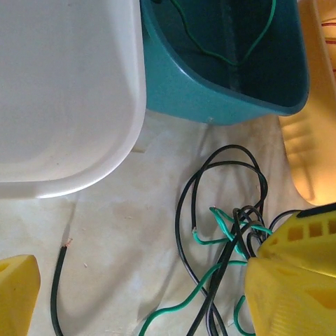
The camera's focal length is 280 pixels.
Gripper needs to go left or right to reach the teal bin at (200, 98)? -> Right
What is the depth gap between the gripper fingertips and the teal bin at (200, 98), along the approach direction only? -> 9.9 centimeters
you need to point at the teal bin at (200, 98) - up or down in your camera picture? -> Up
